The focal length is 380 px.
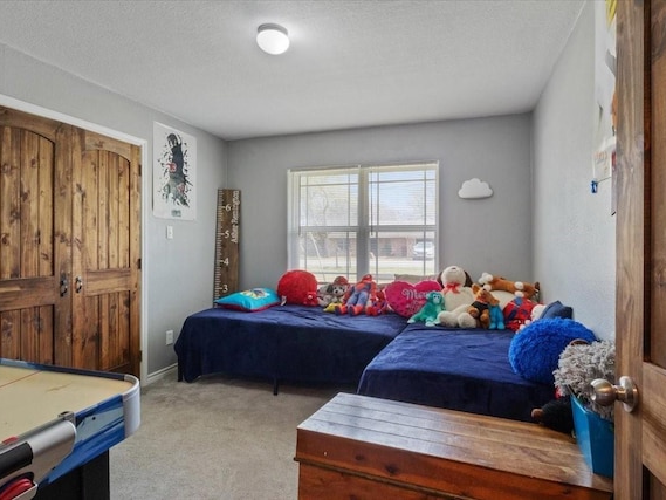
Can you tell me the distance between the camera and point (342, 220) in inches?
158

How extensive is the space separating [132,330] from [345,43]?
108 inches

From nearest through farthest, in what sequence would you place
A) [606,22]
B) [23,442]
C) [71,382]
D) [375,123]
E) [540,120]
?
[23,442] < [71,382] < [606,22] < [540,120] < [375,123]

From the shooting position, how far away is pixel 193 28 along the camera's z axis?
211 cm

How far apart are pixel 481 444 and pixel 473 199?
2735mm

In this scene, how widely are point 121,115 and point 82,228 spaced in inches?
37.9

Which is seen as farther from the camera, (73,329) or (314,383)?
(314,383)

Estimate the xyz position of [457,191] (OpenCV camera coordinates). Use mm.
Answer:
(1189, -558, 3619)

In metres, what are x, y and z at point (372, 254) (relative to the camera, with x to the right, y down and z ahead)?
(0.41, 0.05, 3.91)

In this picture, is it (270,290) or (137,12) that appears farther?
(270,290)

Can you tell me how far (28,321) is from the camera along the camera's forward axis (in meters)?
2.49

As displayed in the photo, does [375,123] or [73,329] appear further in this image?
[375,123]

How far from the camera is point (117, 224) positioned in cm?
308

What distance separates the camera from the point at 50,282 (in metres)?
2.61

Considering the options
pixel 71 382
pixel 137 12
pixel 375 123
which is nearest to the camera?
pixel 71 382

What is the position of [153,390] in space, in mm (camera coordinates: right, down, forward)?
(-1462, 1151, 3176)

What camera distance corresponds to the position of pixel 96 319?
2941 mm

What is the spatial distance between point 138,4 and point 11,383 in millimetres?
1760

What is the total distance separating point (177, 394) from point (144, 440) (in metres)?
0.76

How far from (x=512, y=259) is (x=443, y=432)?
2572 mm

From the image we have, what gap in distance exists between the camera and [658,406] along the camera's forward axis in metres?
0.66

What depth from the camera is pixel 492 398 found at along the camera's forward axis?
5.40 feet

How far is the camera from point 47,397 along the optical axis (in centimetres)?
111
